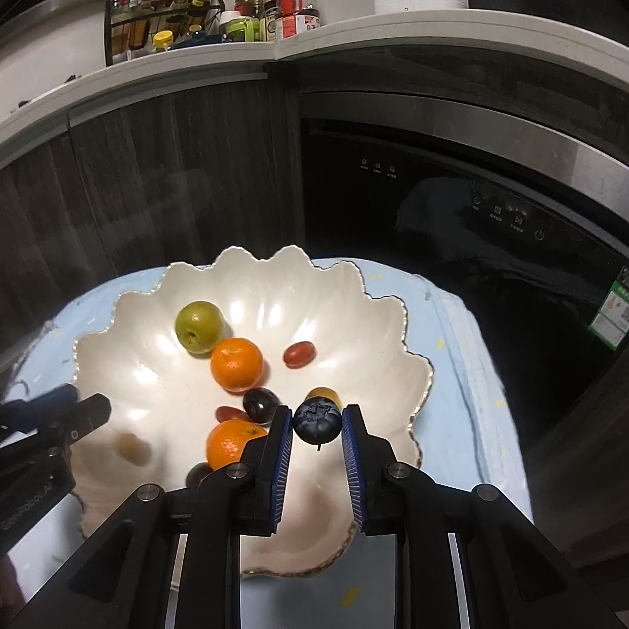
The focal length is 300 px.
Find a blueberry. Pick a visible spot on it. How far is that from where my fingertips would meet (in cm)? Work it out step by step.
Where the fingertips would meet: pixel (318, 415), depth ≈ 12.9 cm
Blueberry: pixel (318, 420), depth ≈ 10.9 cm
Forward = object depth - fingertip depth = 10.9 - 12.9 = -2.0 cm
Right of the fingertips ≈ 0.0 cm
Down from the fingertips ≈ -0.4 cm
Straight-line distance = √(forward² + right² + down²) = √((-2.0)² + 0.0² + (-0.4)²) = 2.0 cm
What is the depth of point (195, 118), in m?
0.382
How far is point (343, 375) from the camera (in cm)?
24.0
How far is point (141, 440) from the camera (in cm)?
20.5
